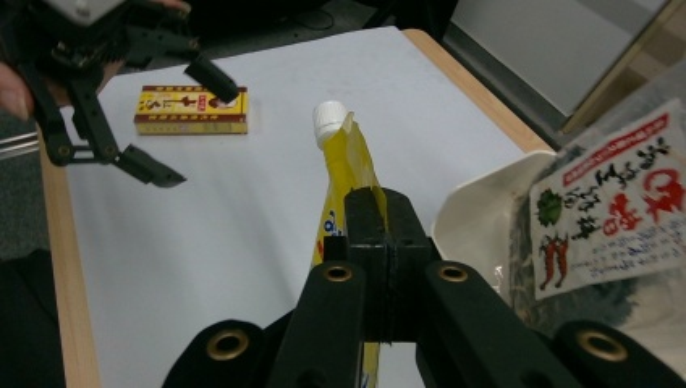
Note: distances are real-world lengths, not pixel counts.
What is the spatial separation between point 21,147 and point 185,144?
1.070 meters

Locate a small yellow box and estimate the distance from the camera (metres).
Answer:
(191, 110), 0.398 metres

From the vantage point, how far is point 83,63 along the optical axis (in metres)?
0.205

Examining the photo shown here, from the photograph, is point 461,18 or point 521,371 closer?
point 521,371

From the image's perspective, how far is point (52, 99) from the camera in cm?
19.5

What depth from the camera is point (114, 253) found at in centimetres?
31.8

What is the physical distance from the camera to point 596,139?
0.251 meters

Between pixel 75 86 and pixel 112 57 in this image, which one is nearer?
pixel 75 86

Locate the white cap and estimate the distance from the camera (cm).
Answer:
(327, 122), 18.6 cm

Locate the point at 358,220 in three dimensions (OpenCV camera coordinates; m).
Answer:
(0.004, 0.007, 0.091)

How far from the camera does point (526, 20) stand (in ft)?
4.448

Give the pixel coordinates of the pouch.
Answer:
(343, 173)

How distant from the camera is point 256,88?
0.466m

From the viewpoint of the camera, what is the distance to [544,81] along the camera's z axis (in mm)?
1391

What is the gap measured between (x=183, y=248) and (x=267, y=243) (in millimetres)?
77

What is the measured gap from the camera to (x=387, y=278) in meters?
0.080

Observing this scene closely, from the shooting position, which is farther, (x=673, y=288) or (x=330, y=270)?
(x=673, y=288)

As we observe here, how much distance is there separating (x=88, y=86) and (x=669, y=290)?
339 mm

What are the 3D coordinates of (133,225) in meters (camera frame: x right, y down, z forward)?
(-0.200, 0.031, 0.335)
